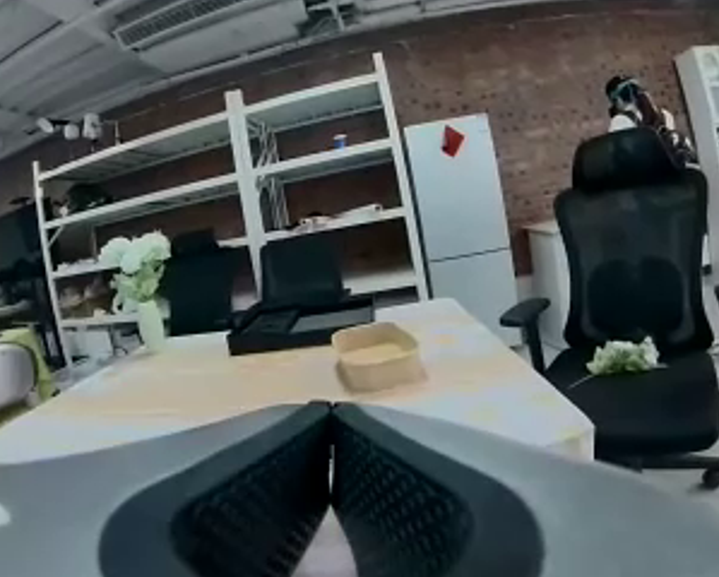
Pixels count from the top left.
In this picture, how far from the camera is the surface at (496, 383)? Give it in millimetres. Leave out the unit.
444
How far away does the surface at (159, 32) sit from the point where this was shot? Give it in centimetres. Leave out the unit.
186.6
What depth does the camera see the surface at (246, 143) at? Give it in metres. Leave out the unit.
2.070
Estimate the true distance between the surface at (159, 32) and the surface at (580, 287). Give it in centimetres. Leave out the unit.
281.2
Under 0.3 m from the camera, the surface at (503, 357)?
no
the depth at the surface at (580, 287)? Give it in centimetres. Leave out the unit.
115.0
